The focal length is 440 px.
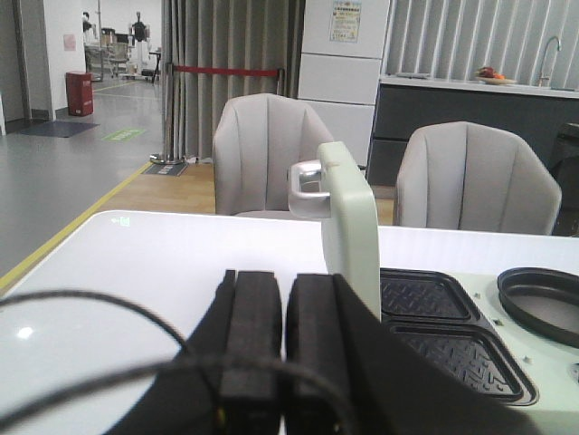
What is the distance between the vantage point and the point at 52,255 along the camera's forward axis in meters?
0.72

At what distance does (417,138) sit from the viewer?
1.39 metres

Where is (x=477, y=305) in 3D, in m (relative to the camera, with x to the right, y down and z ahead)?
(0.233, 0.135, 0.556)

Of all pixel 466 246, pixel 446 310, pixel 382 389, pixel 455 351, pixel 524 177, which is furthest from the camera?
pixel 524 177

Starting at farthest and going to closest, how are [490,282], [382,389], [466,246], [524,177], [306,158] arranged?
[306,158] > [524,177] > [466,246] > [490,282] > [382,389]

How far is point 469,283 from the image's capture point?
0.61m

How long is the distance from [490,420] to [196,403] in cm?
4.2

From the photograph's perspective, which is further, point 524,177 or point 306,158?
point 306,158

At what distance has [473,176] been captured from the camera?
1411mm

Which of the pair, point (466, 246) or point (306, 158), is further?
point (306, 158)

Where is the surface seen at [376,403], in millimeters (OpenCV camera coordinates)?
(13, 30, 65)

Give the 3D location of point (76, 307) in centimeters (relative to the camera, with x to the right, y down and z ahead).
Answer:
(-28.2, 14.5, 59.1)

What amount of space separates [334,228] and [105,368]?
31.0 centimetres

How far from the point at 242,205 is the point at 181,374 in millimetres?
1701

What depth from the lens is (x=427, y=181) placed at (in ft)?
4.56

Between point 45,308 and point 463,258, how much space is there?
67.9 centimetres

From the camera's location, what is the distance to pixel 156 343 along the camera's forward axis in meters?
0.54

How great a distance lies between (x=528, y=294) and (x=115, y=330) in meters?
0.54

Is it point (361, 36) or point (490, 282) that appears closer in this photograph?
point (490, 282)

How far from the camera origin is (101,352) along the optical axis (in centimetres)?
51.1

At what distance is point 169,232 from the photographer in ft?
2.72

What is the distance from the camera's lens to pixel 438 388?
6.9 centimetres
